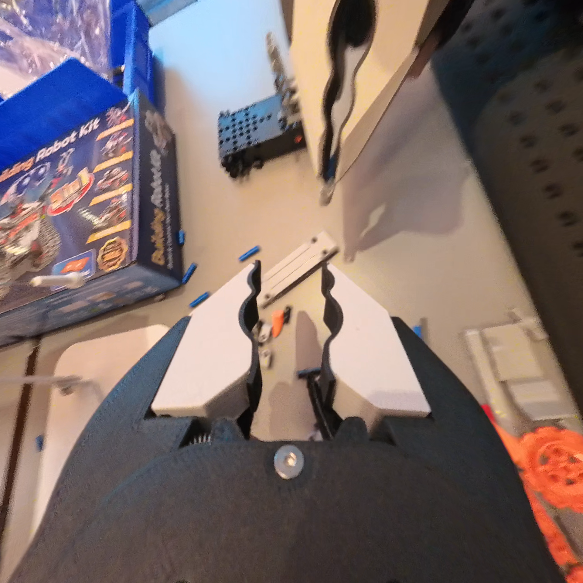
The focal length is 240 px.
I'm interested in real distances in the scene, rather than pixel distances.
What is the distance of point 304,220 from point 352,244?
0.177 feet

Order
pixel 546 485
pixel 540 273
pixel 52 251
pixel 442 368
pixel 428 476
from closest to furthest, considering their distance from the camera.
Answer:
pixel 428 476 < pixel 442 368 < pixel 546 485 < pixel 540 273 < pixel 52 251

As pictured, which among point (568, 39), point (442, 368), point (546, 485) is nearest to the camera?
point (442, 368)

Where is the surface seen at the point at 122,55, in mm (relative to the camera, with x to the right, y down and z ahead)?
(-267, -372, 386)

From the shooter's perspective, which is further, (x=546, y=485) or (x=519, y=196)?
(x=519, y=196)

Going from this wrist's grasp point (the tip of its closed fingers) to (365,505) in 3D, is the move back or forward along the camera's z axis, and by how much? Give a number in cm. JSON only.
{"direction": "back", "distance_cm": 10.8}

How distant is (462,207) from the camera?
0.196 meters

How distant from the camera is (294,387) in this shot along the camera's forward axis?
0.654ft

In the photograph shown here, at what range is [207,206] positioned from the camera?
0.911ft

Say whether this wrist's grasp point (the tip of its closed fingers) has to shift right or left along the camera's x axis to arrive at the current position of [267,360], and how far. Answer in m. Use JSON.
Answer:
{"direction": "left", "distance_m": 0.020}

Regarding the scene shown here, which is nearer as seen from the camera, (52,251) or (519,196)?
(519,196)

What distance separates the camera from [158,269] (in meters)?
0.227

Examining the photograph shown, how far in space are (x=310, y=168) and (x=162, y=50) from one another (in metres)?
0.372

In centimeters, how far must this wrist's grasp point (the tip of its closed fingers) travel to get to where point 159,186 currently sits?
20.6

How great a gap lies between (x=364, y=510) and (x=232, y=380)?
4.2 centimetres

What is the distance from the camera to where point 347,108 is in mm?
255

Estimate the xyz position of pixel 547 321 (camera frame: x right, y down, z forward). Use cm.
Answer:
(16.4, 1.9, 15.6)

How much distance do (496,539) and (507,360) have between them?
0.152 meters

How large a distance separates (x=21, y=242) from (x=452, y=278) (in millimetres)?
420

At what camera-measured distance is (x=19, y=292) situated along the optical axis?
9.53 inches

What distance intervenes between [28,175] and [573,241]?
529 mm

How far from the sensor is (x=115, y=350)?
0.856 feet

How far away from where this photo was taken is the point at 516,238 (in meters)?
0.172

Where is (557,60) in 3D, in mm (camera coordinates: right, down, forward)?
(199, -173, 183)

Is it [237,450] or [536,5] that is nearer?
[237,450]

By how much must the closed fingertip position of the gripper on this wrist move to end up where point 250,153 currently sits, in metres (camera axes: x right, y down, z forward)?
(-0.043, -0.130, 0.105)

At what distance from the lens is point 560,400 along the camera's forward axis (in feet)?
0.461
